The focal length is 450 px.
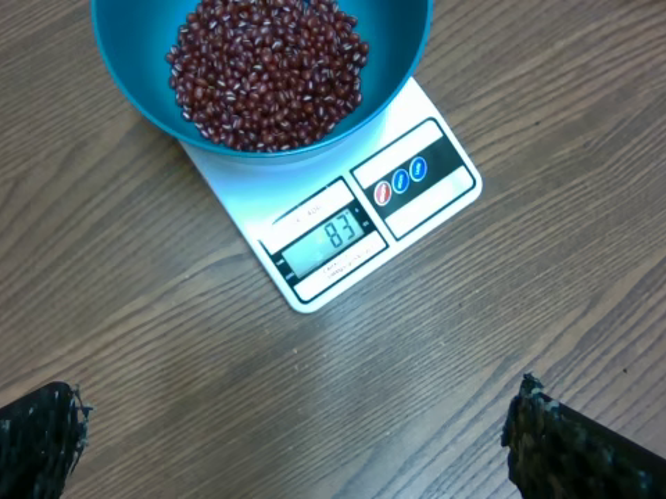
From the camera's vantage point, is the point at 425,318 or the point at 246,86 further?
the point at 425,318

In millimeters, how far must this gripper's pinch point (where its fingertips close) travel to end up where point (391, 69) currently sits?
210

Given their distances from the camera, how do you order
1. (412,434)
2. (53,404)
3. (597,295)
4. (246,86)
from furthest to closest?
(597,295)
(412,434)
(246,86)
(53,404)

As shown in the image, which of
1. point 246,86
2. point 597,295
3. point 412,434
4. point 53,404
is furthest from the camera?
point 597,295

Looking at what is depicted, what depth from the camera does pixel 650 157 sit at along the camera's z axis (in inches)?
13.24

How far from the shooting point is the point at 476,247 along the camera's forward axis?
1.038 feet

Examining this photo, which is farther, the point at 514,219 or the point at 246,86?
the point at 514,219

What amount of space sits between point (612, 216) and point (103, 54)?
0.335m

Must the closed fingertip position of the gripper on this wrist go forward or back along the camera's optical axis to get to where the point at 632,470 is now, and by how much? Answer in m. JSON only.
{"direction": "back", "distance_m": 0.029}

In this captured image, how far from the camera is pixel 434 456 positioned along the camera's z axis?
0.296m

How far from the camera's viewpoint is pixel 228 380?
290 mm

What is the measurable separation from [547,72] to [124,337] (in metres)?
0.351

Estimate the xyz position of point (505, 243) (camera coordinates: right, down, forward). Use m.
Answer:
(0.118, -0.004, 0.319)

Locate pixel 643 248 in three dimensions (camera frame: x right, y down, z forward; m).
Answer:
(0.214, 0.000, 0.327)

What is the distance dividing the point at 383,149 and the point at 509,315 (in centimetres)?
14.0

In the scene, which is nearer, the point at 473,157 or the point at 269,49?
the point at 269,49

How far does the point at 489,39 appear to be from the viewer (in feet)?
1.108

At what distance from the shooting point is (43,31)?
0.310m

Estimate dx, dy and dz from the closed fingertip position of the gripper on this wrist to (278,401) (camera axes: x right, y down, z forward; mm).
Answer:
(-28, 65, 196)

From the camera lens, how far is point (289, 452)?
0.943 feet

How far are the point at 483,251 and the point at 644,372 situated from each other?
13.4 cm

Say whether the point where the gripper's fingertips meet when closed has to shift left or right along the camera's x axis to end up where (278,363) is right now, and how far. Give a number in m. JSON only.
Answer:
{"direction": "left", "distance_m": 0.028}

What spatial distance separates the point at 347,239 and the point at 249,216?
0.065m

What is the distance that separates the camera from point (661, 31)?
35.0cm

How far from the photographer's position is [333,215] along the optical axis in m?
0.291

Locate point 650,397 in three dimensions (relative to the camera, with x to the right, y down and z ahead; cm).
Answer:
(21.1, 9.9, 31.4)

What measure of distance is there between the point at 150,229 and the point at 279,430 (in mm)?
159
